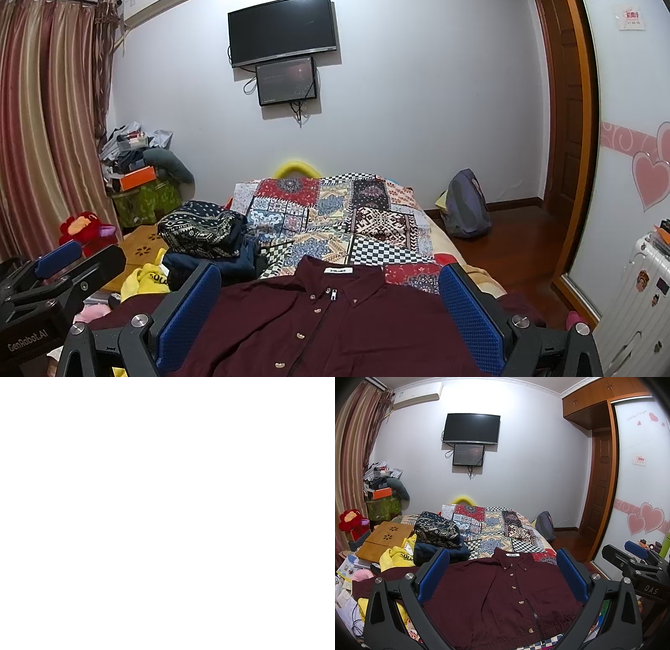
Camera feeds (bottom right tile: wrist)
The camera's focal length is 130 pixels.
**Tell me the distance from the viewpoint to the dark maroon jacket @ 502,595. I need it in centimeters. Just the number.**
30.6

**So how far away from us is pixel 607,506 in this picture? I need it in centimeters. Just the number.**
98.6

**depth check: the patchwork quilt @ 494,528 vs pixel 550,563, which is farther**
patchwork quilt @ 494,528

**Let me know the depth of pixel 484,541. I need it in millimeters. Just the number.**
683

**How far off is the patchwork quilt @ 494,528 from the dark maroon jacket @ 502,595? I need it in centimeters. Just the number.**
58.8

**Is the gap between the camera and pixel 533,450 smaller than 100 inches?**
yes

